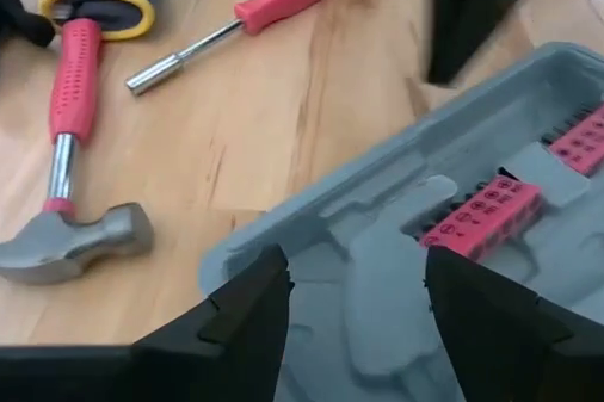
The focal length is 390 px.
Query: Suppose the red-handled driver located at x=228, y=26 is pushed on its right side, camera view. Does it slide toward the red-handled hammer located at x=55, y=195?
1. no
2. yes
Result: 2
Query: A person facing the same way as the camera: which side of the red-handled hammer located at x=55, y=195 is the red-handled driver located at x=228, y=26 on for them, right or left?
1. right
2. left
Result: 1
